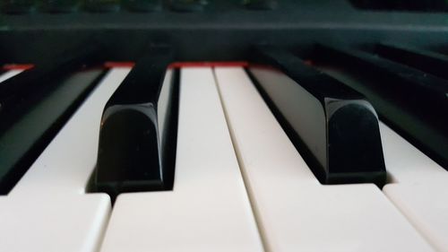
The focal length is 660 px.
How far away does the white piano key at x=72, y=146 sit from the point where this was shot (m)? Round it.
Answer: 0.17 metres
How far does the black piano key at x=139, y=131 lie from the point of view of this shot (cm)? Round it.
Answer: 15 centimetres
